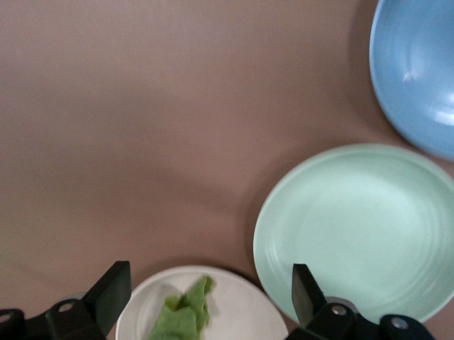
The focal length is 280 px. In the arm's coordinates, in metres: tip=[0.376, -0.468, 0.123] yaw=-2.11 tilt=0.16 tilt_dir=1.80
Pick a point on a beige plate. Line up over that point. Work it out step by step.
Beige plate: pixel (241, 308)
Where the gripper would land: (234, 206)
Gap right in the image ≈ 0.007 m
Gap up in the image ≈ -0.118 m
Image right, in the arm's axes = (cos(yaw), sin(yaw)) = (cos(-2.11), sin(-2.11)) = (-0.513, -0.858)
Image up, in the arm's axes = (-sin(yaw), cos(yaw)) = (0.858, -0.513)
Move = gap right × image right + gap up × image up = 0.007 × (-0.513, -0.858) + (-0.118) × (0.858, -0.513) = (-0.105, 0.055) m
New position = tip + move = (0.376, -0.468) + (-0.105, 0.055) = (0.271, -0.413) m
Distance to move = √((-0.105)² + 0.055²) = 0.119 m
Already lined up (within 0.02 m)? 0.119 ≥ 0.02, so no
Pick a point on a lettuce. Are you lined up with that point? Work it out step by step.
Lettuce: pixel (184, 315)
Where the gripper would land: (234, 206)
Gap right in the image ≈ -0.057 m
Gap up in the image ≈ -0.123 m
Image right, in the arm's axes = (cos(yaw), sin(yaw)) = (cos(-2.11), sin(-2.11)) = (-0.513, -0.858)
Image up, in the arm's axes = (-sin(yaw), cos(yaw)) = (0.858, -0.513)
Move = gap right × image right + gap up × image up = -0.057 × (-0.513, -0.858) + (-0.123) × (0.858, -0.513) = (-0.076, 0.112) m
New position = tip + move = (0.376, -0.468) + (-0.076, 0.112) = (0.300, -0.356) m
Distance to move = √((-0.076)² + 0.112²) = 0.135 m
Lined up (within 0.02 m)? 0.135 ≥ 0.02, so no
